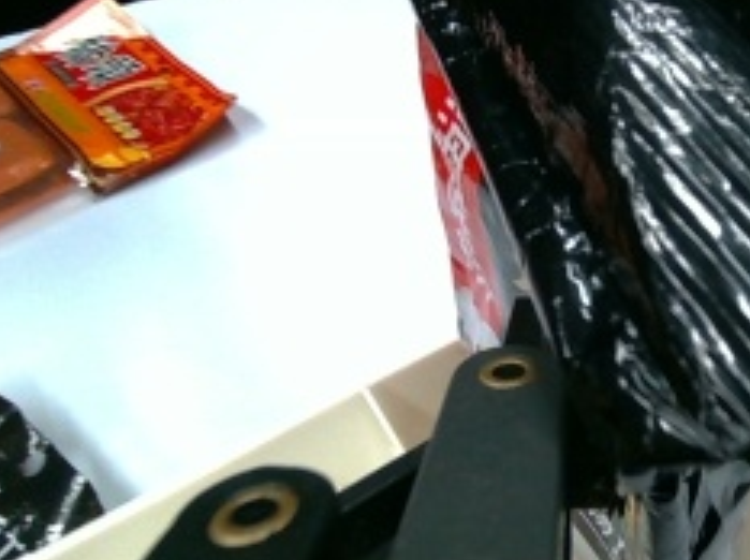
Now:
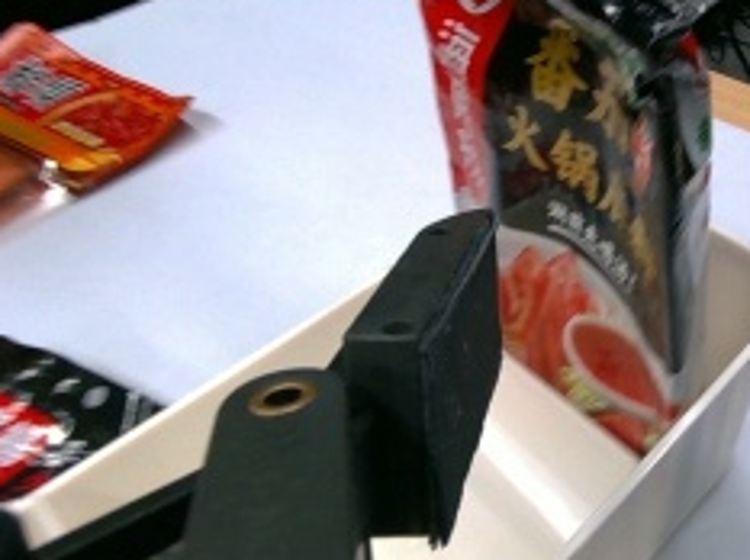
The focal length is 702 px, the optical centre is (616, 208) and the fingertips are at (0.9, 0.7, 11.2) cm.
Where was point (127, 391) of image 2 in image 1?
[74, 471]
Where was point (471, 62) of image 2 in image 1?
[465, 166]
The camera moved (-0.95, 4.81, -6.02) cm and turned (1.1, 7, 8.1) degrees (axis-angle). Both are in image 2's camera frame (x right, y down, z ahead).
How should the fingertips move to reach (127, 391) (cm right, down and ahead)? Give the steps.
Match in image 1: (74, 471)
Lens distortion: small
With the camera's turn undone = (74, 471) rotated by (-1.1, -7, -8.1) degrees = (-33, 606)
Disparity in y = 606 - 391 = 215 px
Pixels from centre = 606 - 208 = 398 px
Depth = (focal length · move down - pixels from centre · move ahead) / disparity = (702 · 4.81 - 398 · (-6.02)) / 215 = (3376.62 - (-2395.96)) / 215 = 5772.58 / 215 = 26.8 cm
Right of the camera ≈ -18.9 cm
Down from the camera ≈ 7.1 cm
Offset = (right, down, depth) - fingertips = (-18.9, 7.1, 26.8) - (0.9, 0.7, 11.2) = (-19.8, 6.4, 15.6) cm
Between the fingers? no
